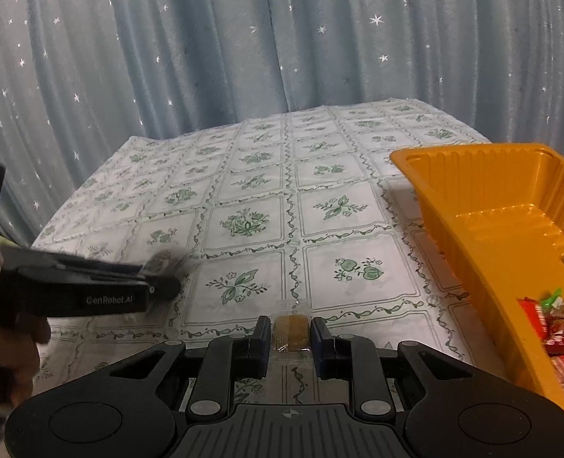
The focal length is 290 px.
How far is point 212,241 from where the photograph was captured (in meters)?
0.290

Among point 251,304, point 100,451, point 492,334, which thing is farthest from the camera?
point 251,304

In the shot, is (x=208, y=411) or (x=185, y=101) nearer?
(x=208, y=411)

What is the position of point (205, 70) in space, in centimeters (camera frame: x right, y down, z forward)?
(-20.4, -42.4, 67.6)

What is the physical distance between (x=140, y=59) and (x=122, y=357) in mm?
731

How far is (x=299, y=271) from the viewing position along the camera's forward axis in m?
0.235

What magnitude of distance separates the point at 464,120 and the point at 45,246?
3.539 ft

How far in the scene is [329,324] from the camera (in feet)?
0.621

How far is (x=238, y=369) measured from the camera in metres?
0.086

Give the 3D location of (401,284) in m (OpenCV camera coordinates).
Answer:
(0.090, 0.040, 0.204)

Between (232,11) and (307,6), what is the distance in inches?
7.18

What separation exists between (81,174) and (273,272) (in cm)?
85.1

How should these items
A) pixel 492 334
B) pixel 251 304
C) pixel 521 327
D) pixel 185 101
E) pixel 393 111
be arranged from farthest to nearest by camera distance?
pixel 185 101 → pixel 393 111 → pixel 251 304 → pixel 492 334 → pixel 521 327

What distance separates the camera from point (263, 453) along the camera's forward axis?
0.134 feet

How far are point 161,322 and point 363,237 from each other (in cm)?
18.9

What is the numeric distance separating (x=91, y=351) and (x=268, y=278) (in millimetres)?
174

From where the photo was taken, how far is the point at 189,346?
0.194 m

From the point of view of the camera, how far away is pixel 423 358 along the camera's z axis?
0.246 feet

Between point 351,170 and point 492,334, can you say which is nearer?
point 492,334

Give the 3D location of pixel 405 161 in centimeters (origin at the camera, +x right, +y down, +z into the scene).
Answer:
(10.1, -5.7, 22.2)

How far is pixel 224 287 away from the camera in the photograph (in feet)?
0.778

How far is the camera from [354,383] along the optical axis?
0.063 metres

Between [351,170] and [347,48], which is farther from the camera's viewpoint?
[347,48]
